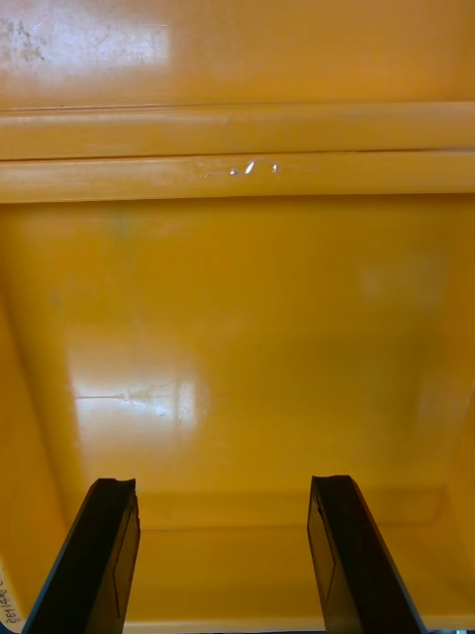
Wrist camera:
Q: Please report the distance between the lens and the point at column 40, row 75. Roughly is fine.
A: ~186 mm
Q: Give the depth of the point at column 356, row 109 relative to the camera. Roughly is fine.
A: ~135 mm
Q: Along the viewing direction, how far away is the point at column 336, row 372? Roughly is fine.
A: ~254 mm
Q: Please tell me the depth of the point at column 427, row 149 as seen from the camera. Roughly is fine.
A: ~140 mm
